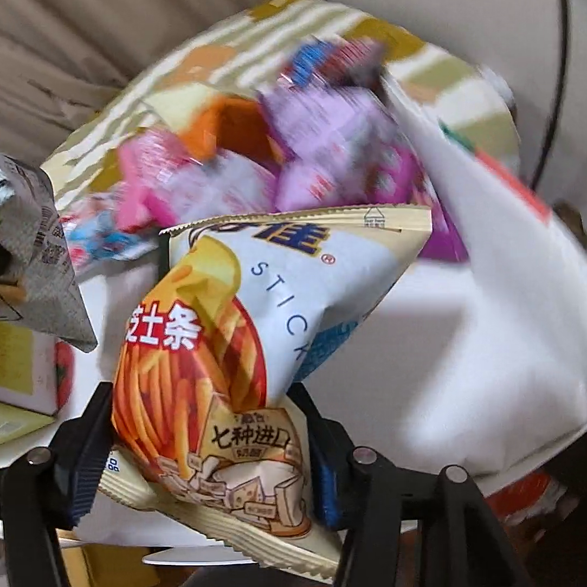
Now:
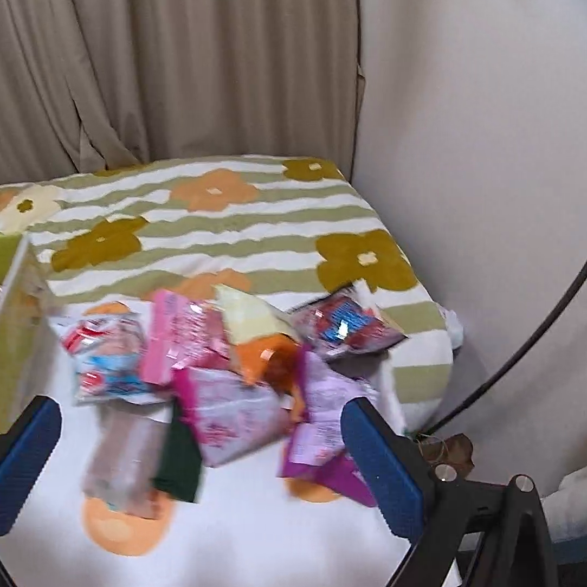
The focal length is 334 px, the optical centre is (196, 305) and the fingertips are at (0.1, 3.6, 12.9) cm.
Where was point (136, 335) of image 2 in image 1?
[113, 197]
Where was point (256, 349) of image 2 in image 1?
[201, 126]
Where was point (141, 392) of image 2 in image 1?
[134, 245]
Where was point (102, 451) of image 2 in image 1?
[113, 313]
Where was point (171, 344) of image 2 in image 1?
[139, 181]
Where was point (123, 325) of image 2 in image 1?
[96, 198]
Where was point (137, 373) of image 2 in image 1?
[118, 226]
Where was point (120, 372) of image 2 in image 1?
[100, 234]
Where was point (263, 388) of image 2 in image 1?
[230, 159]
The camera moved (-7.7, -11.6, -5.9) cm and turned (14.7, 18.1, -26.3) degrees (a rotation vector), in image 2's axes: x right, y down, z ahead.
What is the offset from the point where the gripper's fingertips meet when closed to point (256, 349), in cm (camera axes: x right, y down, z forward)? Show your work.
Match in image 1: (201, 126)
Lens distortion: too large to triangulate
Estimated depth ≈ 29.8 cm
Right of the camera ≈ 5.4 cm
Down from the camera ≈ 4.1 cm
From the fingertips = (right, down, depth) - fingertips = (5.4, 4.1, 29.8) - (0.1, 3.6, 12.9) = (5.3, 0.5, 16.9) cm
Between the fingers? no
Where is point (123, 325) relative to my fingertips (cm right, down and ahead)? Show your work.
Match in image 1: (96, 198)
Lens distortion: too large to triangulate
Estimated depth ≈ 36.5 cm
Right of the camera ≈ -8.1 cm
Down from the camera ≈ 2.3 cm
From the fingertips = (right, down, depth) - fingertips = (-8.1, 2.3, 36.5) - (0.1, 3.6, 12.9) = (-8.2, -1.3, 23.6) cm
Between the fingers? no
